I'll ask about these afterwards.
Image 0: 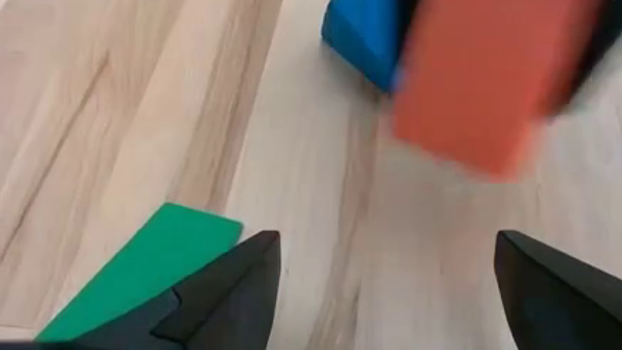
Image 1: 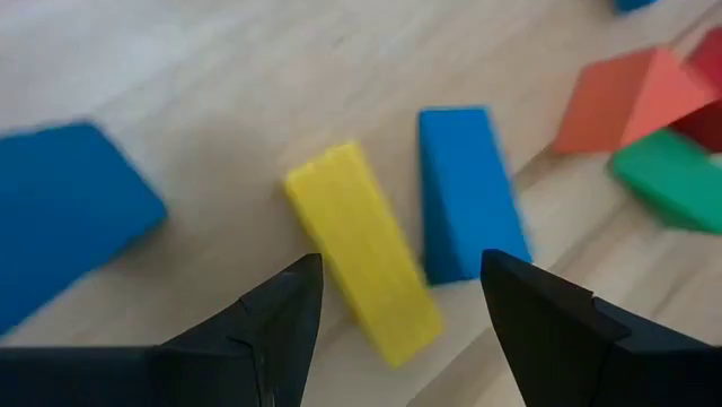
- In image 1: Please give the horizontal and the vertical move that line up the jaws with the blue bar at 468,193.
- 0.025 metres right / 0.018 metres up
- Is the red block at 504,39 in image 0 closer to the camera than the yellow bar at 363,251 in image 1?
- yes
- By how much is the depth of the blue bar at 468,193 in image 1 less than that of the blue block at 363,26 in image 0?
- 0.035 metres
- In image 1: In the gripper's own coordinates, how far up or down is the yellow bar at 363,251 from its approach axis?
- 0.005 metres up
